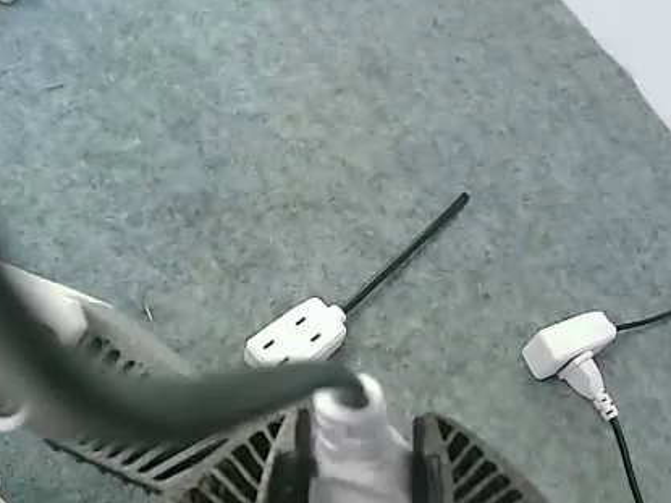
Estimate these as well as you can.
### I need to know if the white plug near x=354, y=471 is closer than 0.22 meters to the camera. Write 1 for yes and 0 for no.
1

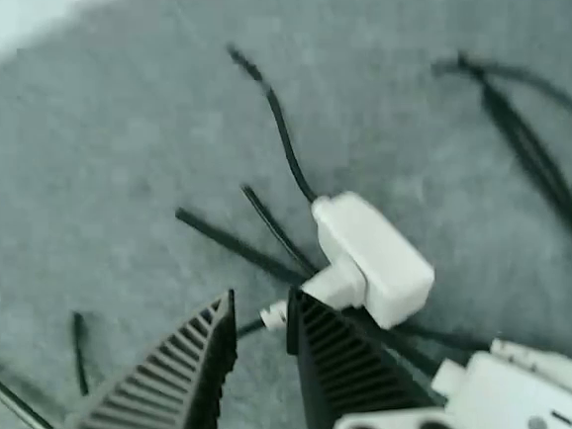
### I need to know if the slim white plug near x=331, y=282 is closer than 0.072 meters to the camera. Write 1 for yes and 0 for no.
0

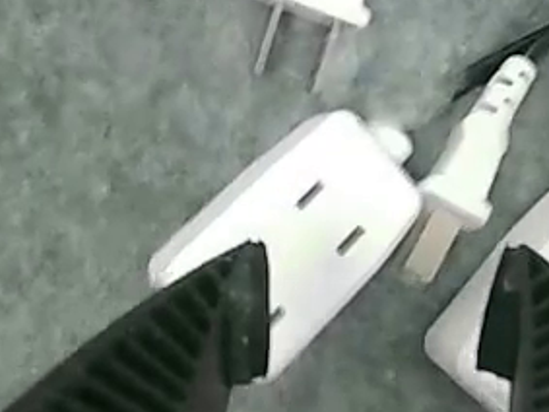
### I need to know if the loose two-prong plug near x=458, y=173 is closer than 0.3 meters to the camera. Write 1 for yes and 0 for no.
1

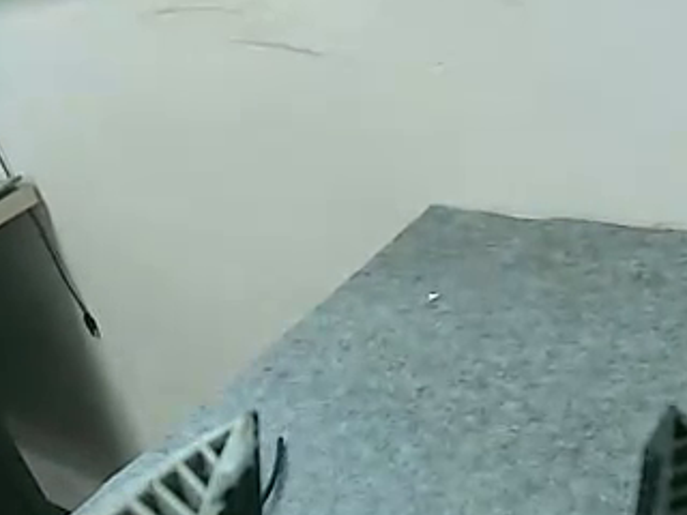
### I need to know if the surface at x=320, y=389 is closer than 0.32 meters to the camera. Write 1 for yes and 0 for no.
0

